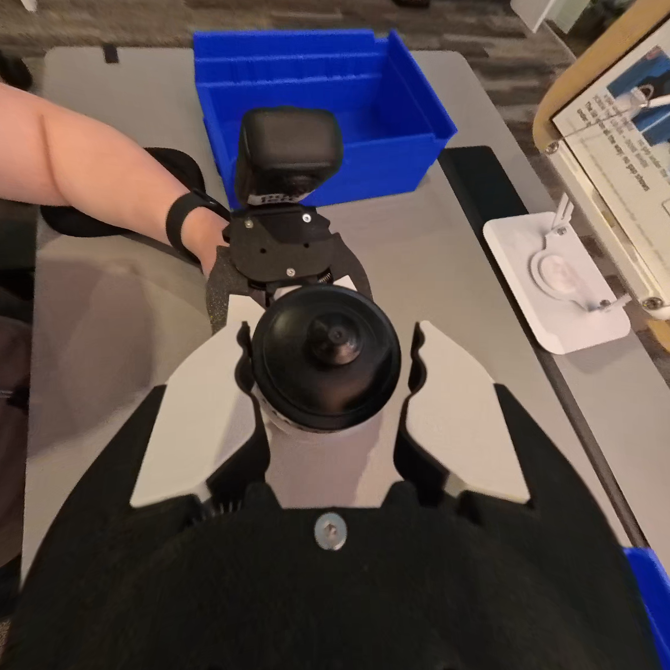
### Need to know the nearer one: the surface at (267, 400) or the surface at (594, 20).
the surface at (267, 400)

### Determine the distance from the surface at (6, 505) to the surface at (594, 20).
4454 mm

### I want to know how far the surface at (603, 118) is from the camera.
281 mm

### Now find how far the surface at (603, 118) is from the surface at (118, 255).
550 mm

